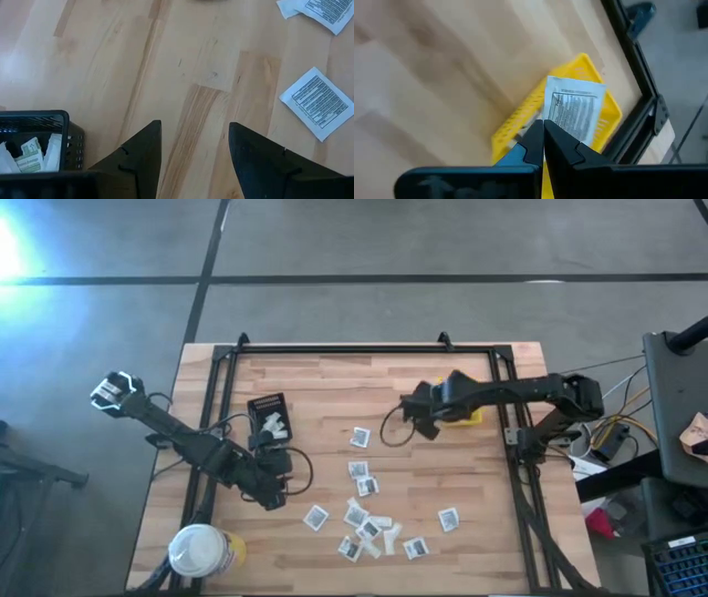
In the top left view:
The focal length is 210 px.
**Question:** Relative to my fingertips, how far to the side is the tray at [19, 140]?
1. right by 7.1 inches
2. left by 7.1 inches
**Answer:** 2. left by 7.1 inches

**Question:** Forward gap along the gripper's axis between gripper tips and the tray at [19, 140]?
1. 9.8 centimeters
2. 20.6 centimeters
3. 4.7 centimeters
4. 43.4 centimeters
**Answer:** 1. 9.8 centimeters

